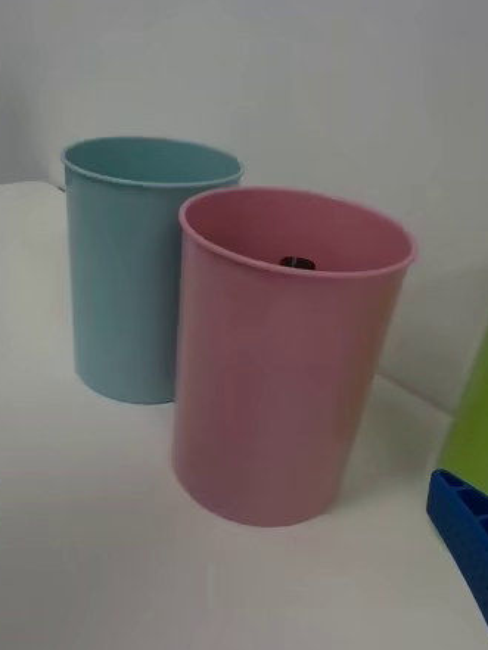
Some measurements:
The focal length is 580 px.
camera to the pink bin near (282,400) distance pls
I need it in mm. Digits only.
387
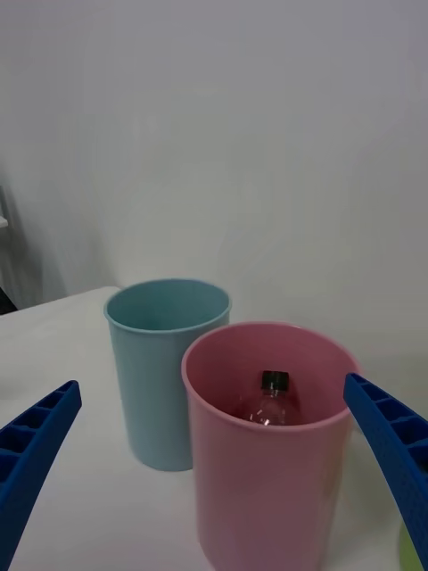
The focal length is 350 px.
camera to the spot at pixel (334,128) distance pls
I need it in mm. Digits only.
435
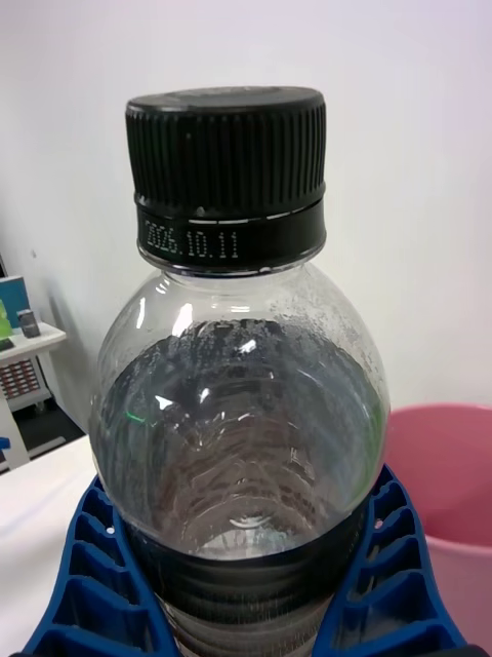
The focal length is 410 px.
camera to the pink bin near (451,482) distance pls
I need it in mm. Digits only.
360
